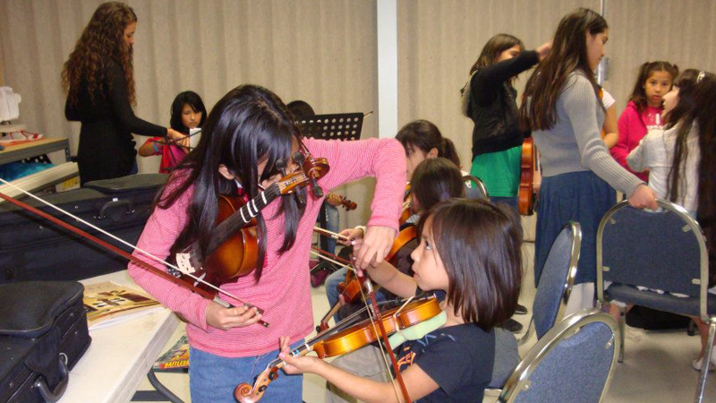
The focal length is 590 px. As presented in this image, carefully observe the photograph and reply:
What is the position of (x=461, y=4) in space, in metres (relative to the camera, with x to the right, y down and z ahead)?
(0.76, -1.46, 4.38)

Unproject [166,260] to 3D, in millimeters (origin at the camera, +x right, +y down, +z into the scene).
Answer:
(-408, 125, 1267)

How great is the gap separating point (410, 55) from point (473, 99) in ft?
6.34

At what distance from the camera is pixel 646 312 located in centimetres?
279

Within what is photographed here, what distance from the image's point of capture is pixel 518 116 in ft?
8.74

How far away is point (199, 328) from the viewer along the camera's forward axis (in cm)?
129

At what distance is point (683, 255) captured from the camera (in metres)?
1.93

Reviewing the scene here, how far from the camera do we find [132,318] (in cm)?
140

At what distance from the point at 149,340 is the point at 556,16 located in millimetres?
3990

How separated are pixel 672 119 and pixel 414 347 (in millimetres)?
1616

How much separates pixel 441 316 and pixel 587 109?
1198mm

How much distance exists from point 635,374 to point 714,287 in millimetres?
533

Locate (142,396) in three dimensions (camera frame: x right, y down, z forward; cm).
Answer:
(-77, 69, 211)

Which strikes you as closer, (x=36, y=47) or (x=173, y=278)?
(x=173, y=278)

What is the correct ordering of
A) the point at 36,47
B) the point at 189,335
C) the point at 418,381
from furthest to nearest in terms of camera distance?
the point at 36,47 → the point at 189,335 → the point at 418,381

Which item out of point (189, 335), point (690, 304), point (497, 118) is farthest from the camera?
point (497, 118)

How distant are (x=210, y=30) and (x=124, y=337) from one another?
3.42 metres

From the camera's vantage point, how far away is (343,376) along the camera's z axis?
3.71ft

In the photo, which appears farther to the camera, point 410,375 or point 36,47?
point 36,47

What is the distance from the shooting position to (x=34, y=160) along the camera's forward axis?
12.2 feet

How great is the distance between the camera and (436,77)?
4.48 meters

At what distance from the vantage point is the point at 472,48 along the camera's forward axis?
4434 mm

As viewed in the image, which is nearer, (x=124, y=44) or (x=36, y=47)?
(x=124, y=44)
